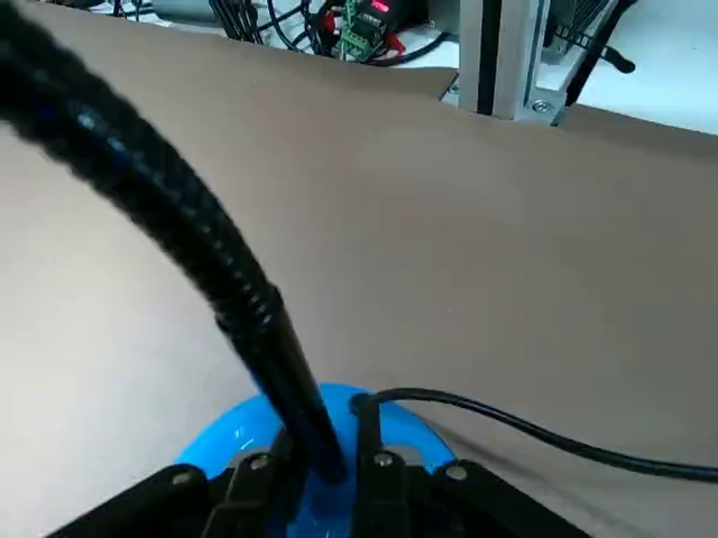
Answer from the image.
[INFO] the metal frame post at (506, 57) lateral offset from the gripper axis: Right 9.2 cm.
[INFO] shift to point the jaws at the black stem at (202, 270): Left 1.3 cm, up 6.5 cm.
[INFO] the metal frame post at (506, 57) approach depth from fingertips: 11.2 cm.
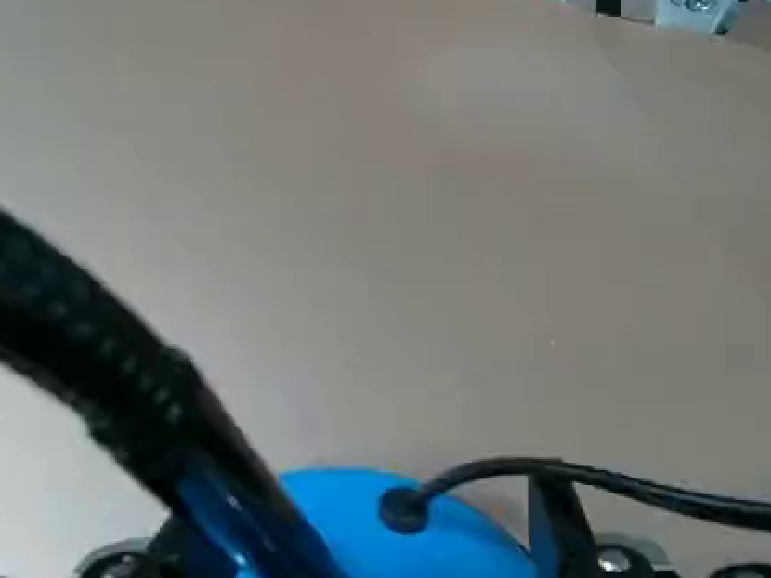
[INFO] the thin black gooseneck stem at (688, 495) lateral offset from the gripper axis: Right 7.5 cm.
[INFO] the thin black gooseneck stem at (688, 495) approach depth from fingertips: 2.8 cm.
